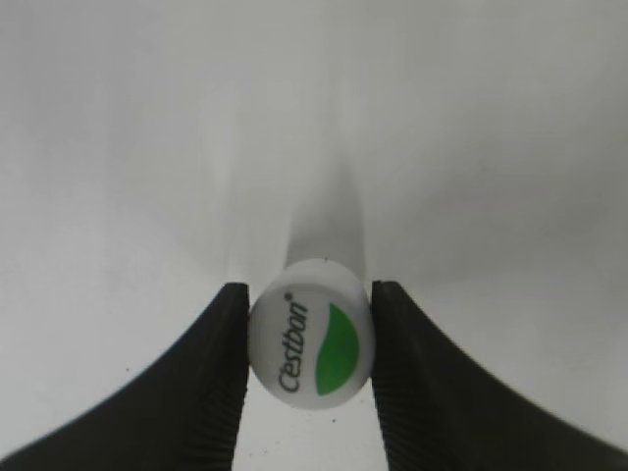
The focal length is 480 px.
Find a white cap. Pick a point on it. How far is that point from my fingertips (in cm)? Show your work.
Where the fingertips would meet: at (311, 318), depth ≈ 12.1 cm
White cap: at (310, 323), depth ≈ 10.9 cm
Forward = object depth - fingertip depth = 10.9 - 12.1 = -1.2 cm
Right of the fingertips ≈ 0.0 cm
Down from the fingertips ≈ -0.2 cm
Straight-line distance = √(forward² + right² + down²) = √((-1.2)² + 0.0² + (-0.2)²) = 1.2 cm
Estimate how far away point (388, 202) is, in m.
0.131
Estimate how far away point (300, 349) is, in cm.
10.9
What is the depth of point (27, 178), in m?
0.141
